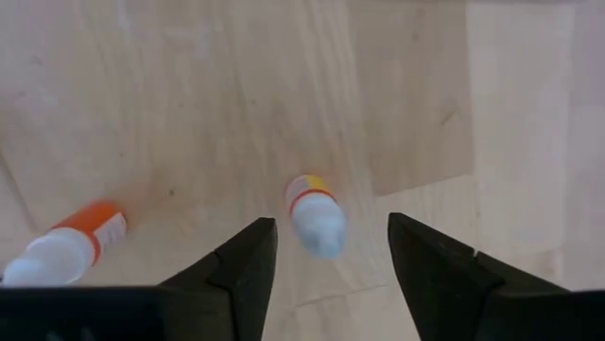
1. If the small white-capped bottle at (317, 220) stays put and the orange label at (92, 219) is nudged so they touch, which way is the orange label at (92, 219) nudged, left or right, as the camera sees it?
right
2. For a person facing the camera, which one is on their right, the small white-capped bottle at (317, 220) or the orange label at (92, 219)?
the orange label
